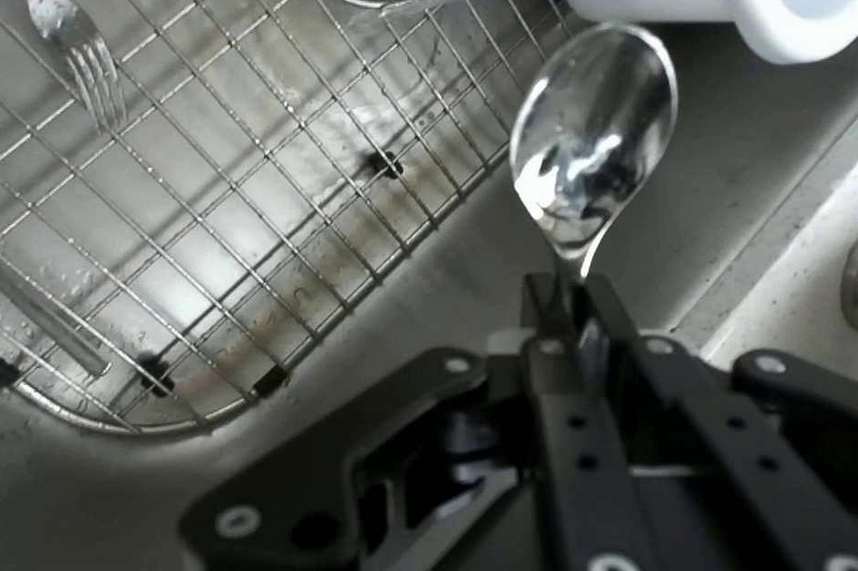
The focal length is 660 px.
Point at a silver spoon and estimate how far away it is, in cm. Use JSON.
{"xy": [596, 118], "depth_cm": 16.8}
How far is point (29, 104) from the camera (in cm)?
33.8
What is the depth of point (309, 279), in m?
0.42
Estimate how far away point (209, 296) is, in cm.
38.7
